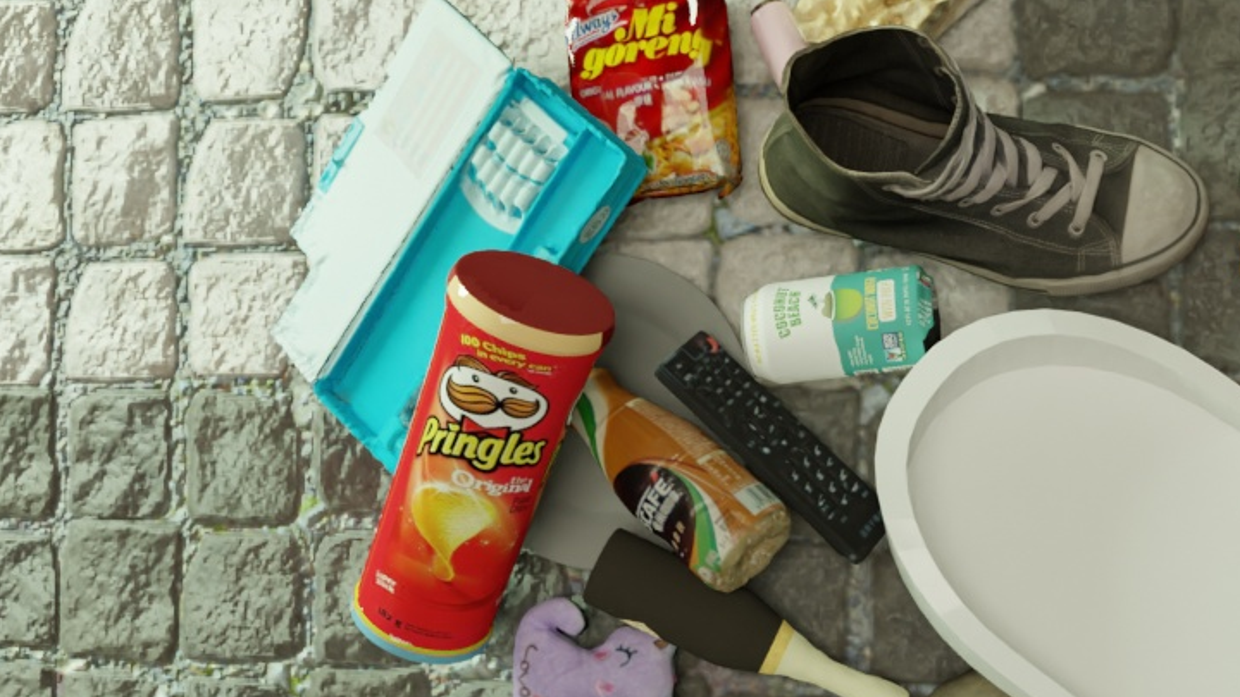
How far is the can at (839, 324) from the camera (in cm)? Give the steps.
Opposite edges: (741, 339), (938, 314)
Actual size across the view ≈ 10.7 cm
Size in pixels = sqrt((938 - 741)^2 + (339 - 314)^2) = 199 px
Focal length ≈ 1580 px
Distance = focal length * actual size / size in pixels = 1580 * 10.7 / 199 = 85.0 cm
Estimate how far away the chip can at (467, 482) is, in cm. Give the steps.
Opposite edges: (546, 260), (412, 661)
Actual size across the view ≈ 22.4 cm
Size in pixels = sqrt((546 - 412)^2 + (661 - 260)^2) = 423 px
Distance = focal length * actual size / size in pixels = 1580 * 22.4 / 423 = 83.7 cm
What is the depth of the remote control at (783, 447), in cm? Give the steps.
Opposite edges: (675, 349), (879, 543)
Actual size across the view ≈ 15.2 cm
Size in pixels = sqrt((879 - 675)^2 + (543 - 349)^2) = 282 px
Distance = focal length * actual size / size in pixels = 1580 * 15.2 / 282 = 85.2 cm
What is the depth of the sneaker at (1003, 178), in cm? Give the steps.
Opposite edges: (781, 107), (1205, 227)
Actual size across the view ≈ 22.0 cm
Size in pixels = sqrt((1205 - 781)^2 + (227 - 107)^2) = 441 px
Distance = focal length * actual size / size in pixels = 1580 * 22.0 / 441 = 78.8 cm
